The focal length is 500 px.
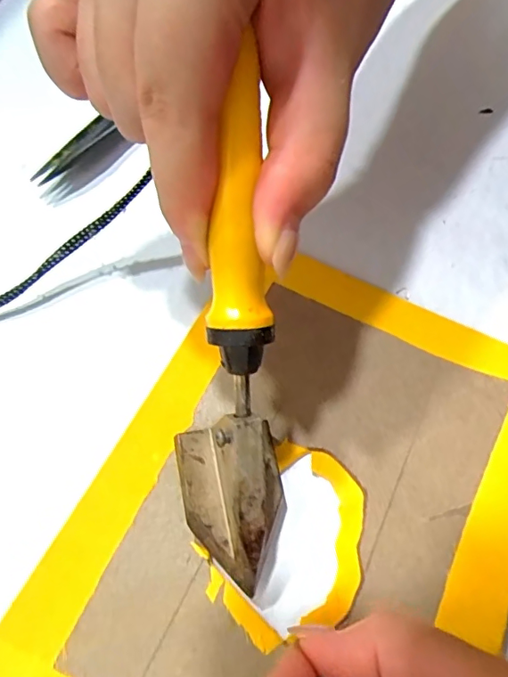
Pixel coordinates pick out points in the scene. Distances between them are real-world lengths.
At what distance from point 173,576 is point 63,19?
186 millimetres

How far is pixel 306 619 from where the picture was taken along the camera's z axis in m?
0.169

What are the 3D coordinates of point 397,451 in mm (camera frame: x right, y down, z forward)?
(56, 44, 195)

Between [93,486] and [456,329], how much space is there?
16.3 centimetres

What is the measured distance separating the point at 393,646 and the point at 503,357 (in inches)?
5.03

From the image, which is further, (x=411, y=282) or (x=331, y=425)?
(x=411, y=282)

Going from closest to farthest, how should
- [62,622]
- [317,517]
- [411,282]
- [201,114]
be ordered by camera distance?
[201,114]
[62,622]
[317,517]
[411,282]

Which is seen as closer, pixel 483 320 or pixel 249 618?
pixel 249 618

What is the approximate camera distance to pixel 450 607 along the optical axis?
0.171 m

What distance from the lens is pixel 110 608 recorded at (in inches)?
6.56

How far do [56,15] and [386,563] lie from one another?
0.211 meters

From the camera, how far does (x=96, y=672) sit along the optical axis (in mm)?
158

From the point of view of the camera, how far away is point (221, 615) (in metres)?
0.168

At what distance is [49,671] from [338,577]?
97 millimetres

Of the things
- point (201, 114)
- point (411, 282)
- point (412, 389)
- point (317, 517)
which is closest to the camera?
point (201, 114)

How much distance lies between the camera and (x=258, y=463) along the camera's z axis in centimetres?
15.8

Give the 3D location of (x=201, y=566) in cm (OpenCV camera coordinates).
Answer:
(-1.8, 7.9, 17.5)

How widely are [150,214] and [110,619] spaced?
0.519ft

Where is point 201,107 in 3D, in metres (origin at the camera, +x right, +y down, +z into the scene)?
(-0.013, -0.059, 0.129)

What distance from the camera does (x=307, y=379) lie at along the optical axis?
20.7 centimetres

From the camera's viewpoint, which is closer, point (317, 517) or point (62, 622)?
point (62, 622)

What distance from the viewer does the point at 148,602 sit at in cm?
16.8

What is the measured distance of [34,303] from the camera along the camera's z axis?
22.2 centimetres
